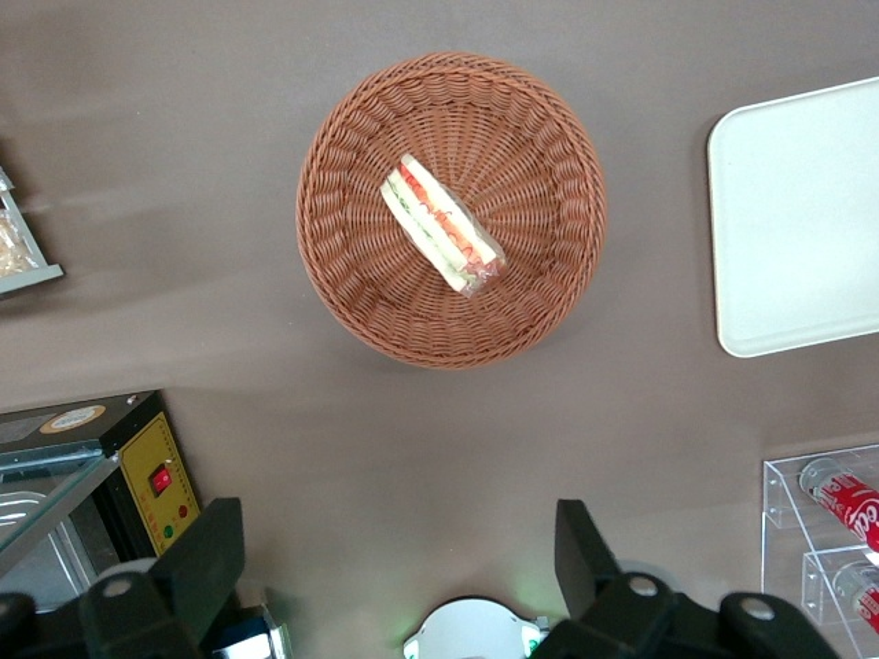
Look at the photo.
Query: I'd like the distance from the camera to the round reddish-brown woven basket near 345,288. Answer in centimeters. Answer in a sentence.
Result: The depth of the round reddish-brown woven basket near 345,288 is 55 centimeters.
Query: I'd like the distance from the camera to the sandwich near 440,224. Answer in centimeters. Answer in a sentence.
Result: The depth of the sandwich near 440,224 is 46 centimeters.
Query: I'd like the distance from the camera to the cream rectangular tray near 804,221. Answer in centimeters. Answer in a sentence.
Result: The depth of the cream rectangular tray near 804,221 is 56 centimeters.
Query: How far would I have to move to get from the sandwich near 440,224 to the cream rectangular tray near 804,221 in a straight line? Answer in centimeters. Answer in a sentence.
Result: The real-world distance between the sandwich near 440,224 and the cream rectangular tray near 804,221 is approximately 39 centimeters.
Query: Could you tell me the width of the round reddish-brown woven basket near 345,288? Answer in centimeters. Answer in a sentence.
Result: The real-world width of the round reddish-brown woven basket near 345,288 is close to 29 centimeters.
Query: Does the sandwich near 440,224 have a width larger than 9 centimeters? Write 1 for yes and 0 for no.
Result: 0
